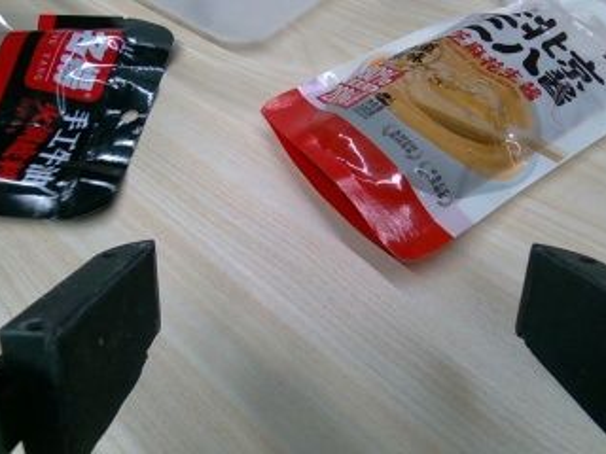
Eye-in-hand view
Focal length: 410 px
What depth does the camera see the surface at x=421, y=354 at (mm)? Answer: ~122 millimetres
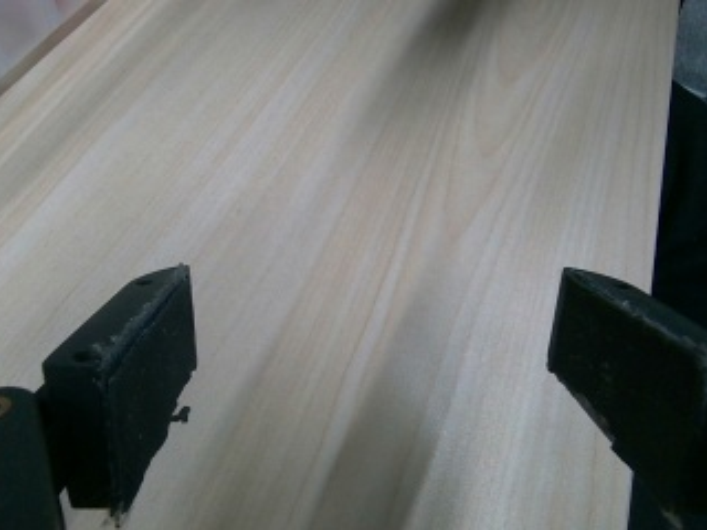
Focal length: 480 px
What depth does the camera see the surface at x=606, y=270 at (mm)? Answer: ~168 millimetres
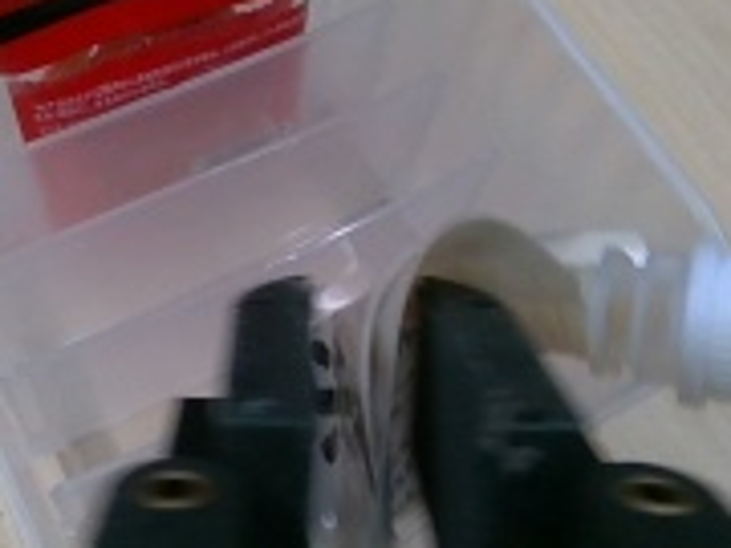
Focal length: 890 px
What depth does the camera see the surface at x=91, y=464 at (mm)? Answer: ~226 millimetres
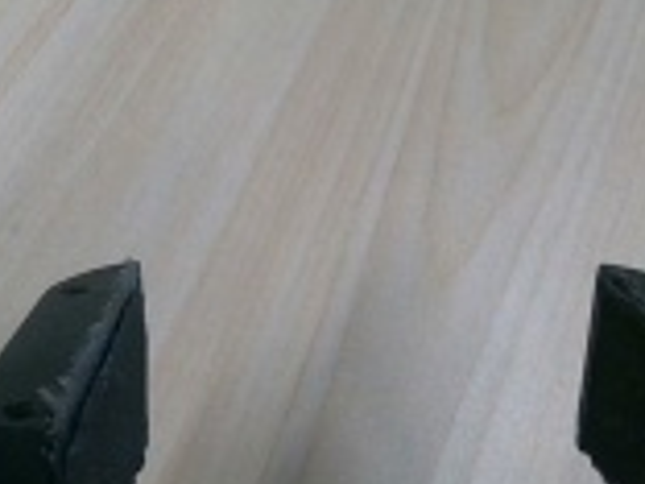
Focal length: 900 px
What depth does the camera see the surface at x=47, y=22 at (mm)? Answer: ~159 millimetres
